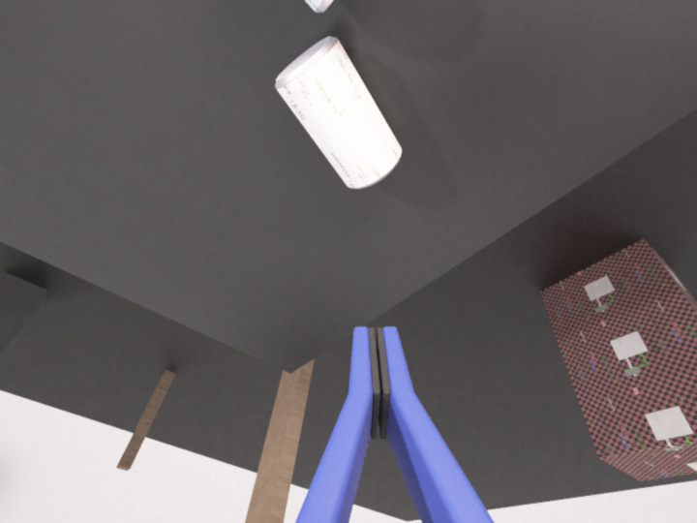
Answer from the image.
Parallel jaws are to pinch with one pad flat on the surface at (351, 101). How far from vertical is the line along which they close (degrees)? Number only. 46
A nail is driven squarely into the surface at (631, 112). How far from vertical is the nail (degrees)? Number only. 0
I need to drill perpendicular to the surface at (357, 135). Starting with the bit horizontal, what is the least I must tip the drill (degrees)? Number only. 65
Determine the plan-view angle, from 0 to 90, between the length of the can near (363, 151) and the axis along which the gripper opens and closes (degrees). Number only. 57
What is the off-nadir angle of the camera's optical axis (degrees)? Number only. 45
